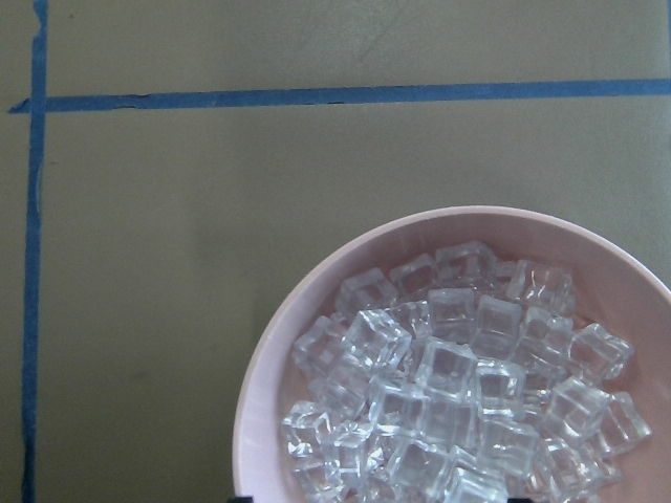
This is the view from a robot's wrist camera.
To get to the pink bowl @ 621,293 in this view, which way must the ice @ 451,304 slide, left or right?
Right.
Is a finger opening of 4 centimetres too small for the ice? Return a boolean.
False
